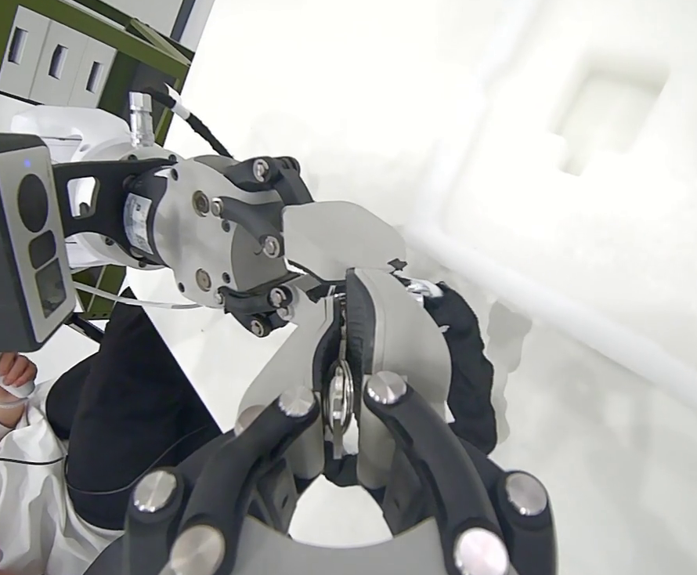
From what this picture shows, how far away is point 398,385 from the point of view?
0.087 m

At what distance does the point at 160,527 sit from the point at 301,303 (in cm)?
12.1

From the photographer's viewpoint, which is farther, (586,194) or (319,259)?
(586,194)

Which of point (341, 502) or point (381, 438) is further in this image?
point (341, 502)

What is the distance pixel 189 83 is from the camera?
17.62 inches

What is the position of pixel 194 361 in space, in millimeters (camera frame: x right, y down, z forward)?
(-187, 89, 445)

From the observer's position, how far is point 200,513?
0.062 metres

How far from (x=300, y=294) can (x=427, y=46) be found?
212mm

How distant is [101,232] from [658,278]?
0.270 meters

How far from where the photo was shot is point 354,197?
1.003 ft

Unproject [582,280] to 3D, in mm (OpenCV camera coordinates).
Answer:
(115, -4, 180)

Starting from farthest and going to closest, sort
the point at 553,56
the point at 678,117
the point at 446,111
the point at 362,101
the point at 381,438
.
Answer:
the point at 362,101, the point at 446,111, the point at 553,56, the point at 678,117, the point at 381,438

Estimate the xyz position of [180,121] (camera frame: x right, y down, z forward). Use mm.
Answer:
(-207, -201, 456)

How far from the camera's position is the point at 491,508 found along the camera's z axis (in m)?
0.064

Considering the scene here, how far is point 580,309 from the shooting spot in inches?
7.03

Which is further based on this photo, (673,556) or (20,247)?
(673,556)

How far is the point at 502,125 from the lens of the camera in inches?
8.02

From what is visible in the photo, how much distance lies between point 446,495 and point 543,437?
196 millimetres

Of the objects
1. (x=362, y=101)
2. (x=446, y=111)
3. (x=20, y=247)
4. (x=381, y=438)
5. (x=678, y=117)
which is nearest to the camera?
(x=381, y=438)

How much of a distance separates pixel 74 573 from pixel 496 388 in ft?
2.713

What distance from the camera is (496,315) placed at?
23.9 cm

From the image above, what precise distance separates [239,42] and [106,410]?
0.496 meters

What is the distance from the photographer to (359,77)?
0.988 ft
